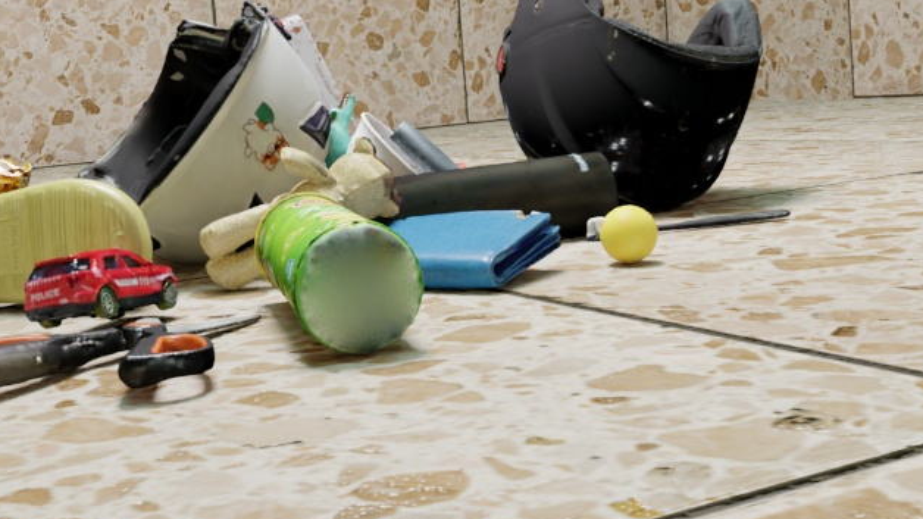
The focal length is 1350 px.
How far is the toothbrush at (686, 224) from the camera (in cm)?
110.1
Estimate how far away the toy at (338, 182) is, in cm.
99.2
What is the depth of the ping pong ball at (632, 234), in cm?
94.7
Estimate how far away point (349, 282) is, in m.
0.769
